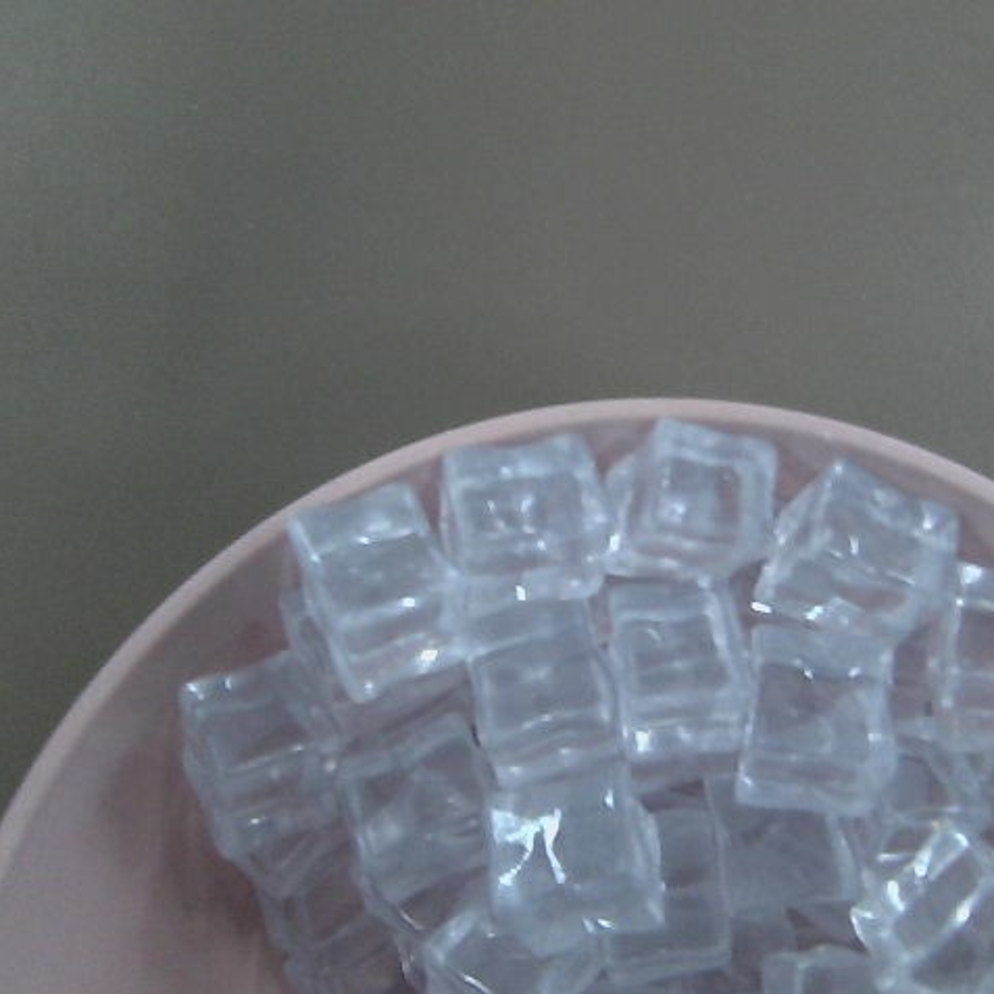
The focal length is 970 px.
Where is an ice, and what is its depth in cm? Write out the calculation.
Pixel: (692, 490)
Endpoints: (610, 496), (771, 502)
Size in pixels = √((771 - 610)² + (502 - 496)²) = 161 px
Actual size ≈ 2.6 cm
Distance = focal length × actual size / size in pixels = 970 × 2.6 / 161 = 15.7 cm
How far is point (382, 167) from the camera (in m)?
0.276
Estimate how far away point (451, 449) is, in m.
0.157
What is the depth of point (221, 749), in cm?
16.5
